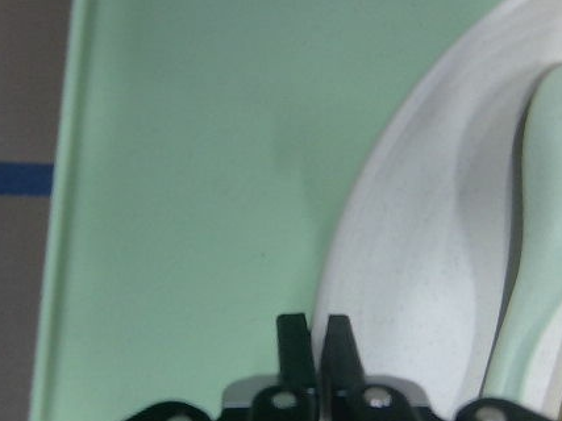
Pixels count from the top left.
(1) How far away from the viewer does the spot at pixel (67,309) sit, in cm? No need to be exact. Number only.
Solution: 20
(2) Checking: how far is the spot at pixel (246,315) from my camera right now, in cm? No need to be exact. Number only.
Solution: 23
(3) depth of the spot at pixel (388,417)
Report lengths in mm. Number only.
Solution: 106
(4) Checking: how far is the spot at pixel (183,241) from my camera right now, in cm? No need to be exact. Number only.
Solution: 21
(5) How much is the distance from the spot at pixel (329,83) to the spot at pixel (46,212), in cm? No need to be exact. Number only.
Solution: 11
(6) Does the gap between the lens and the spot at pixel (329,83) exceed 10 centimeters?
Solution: Yes
